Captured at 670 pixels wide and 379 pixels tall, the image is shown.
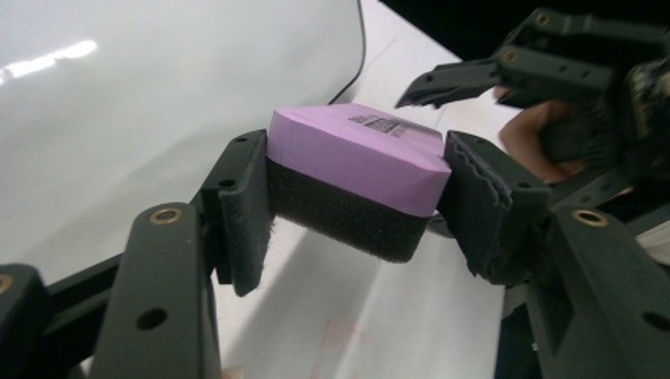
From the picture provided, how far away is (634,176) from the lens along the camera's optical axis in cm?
14.8

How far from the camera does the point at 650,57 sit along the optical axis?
0.487 ft

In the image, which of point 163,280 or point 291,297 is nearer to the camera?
point 163,280

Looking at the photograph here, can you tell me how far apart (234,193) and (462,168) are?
0.209ft

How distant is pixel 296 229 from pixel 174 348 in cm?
17.4

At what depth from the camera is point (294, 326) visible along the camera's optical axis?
0.19m

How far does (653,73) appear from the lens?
5.75 inches

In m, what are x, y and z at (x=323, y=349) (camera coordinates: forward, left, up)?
(0.188, 0.007, -0.088)

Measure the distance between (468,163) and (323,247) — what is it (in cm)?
14.3

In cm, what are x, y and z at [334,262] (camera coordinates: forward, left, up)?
(22.2, 0.1, -4.7)

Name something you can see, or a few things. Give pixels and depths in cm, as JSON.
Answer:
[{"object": "eraser", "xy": [356, 161], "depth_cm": 9.9}]

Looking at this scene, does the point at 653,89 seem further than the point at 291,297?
No

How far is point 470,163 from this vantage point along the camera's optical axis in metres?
0.10

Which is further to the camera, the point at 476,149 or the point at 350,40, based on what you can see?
the point at 350,40

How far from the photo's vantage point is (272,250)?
0.21 meters

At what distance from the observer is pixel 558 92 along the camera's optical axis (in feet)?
0.50

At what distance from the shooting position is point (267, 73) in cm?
19.7
